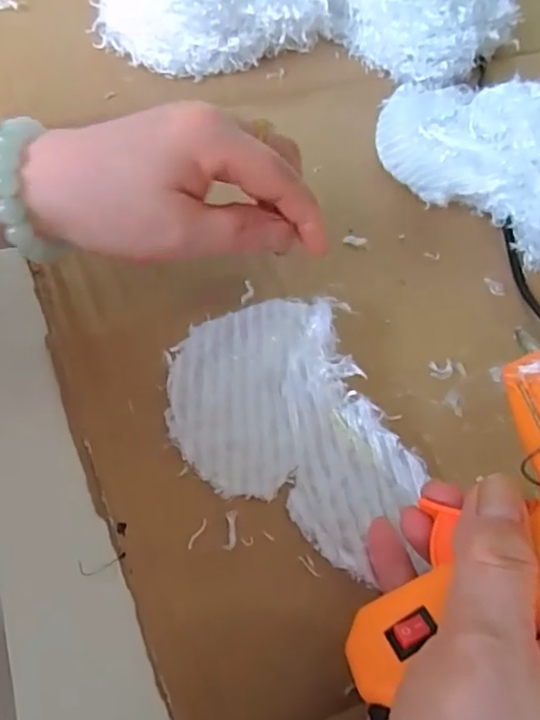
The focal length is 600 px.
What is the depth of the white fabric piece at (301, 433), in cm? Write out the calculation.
Edges: (219, 316), (372, 583)
Real span ≈ 13.4 cm
Span in the image = √((372 - 219)² + (583 - 316)²) = 308 px
Distance = focal length · real span / span in the image = 600 · 13.4 / 308 = 26.1 cm
